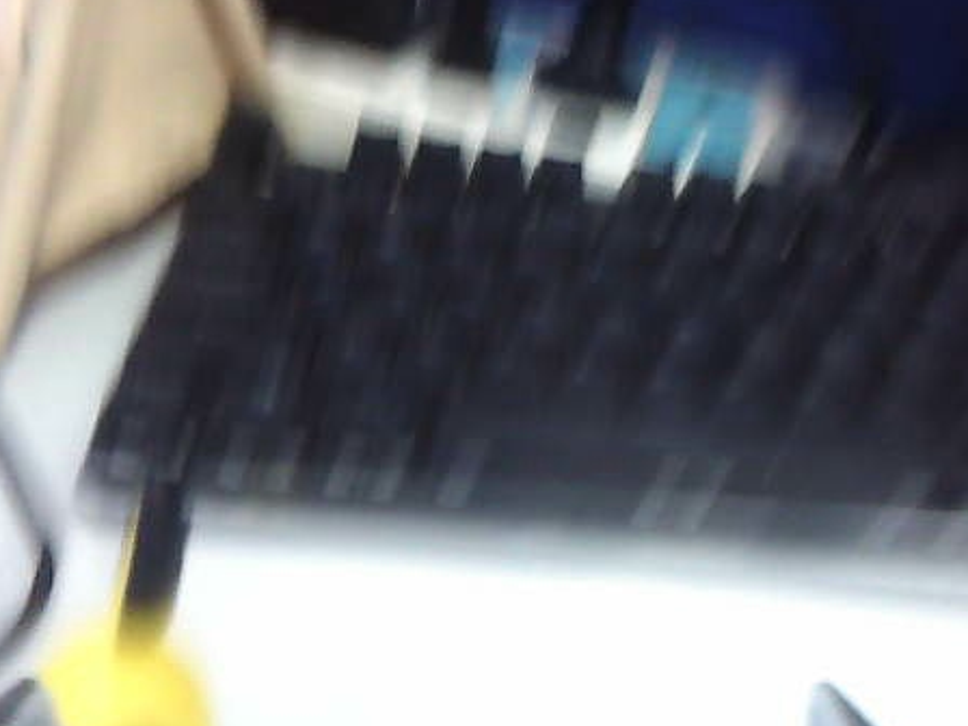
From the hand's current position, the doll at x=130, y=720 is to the left.
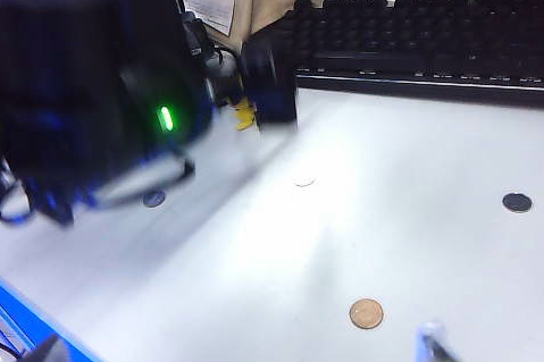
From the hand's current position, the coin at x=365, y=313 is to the right.
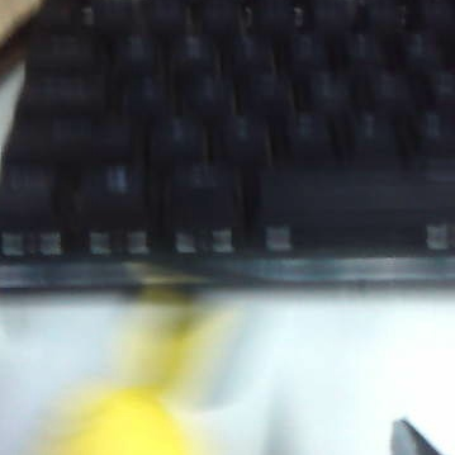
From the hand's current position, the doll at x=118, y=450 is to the left.
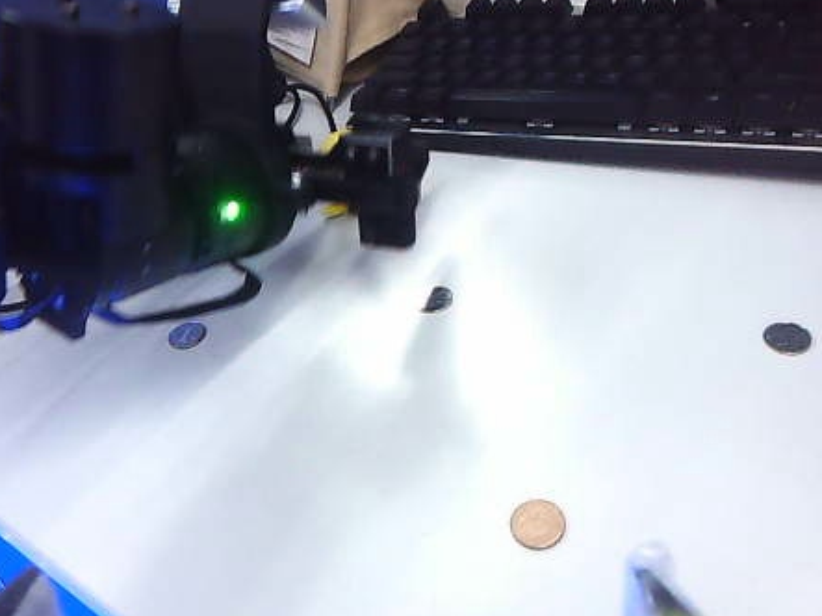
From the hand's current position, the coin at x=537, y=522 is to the right.
